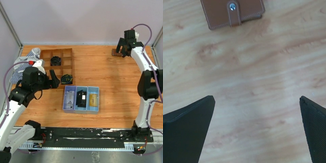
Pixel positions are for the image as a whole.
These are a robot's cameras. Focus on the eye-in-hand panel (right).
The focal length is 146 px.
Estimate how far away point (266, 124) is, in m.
0.30
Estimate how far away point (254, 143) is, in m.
0.31
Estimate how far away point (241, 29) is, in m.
0.28
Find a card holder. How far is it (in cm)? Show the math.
Location: (232, 11)
Opposite edges: (205, 14), (262, 14)
Apparent size = 262 − 205 = 57 px
Actual size ≈ 10.1 cm
Depth = focal length × actual size / apparent size = 146 × 10.1 / 57 = 25.9 cm
